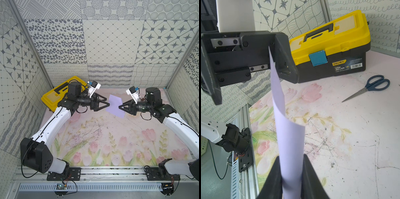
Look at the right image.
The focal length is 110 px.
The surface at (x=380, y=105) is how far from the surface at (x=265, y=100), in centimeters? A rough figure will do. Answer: 57 cm
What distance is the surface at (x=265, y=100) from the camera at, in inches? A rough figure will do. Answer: 27 in
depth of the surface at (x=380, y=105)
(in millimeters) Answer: 397 mm
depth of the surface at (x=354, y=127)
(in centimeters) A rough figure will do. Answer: 39 cm
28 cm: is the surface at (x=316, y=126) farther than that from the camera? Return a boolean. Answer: true
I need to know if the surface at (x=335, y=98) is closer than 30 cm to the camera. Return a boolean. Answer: false
